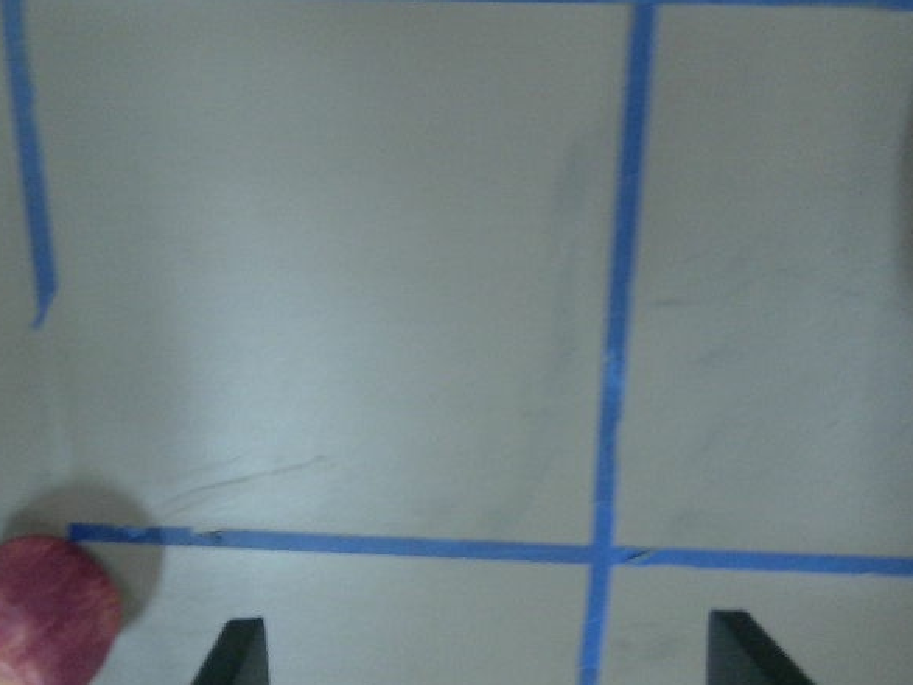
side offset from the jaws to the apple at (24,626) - Left 176 mm.
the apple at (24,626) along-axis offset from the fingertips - 124 mm.
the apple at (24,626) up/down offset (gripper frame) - Down 60 mm.
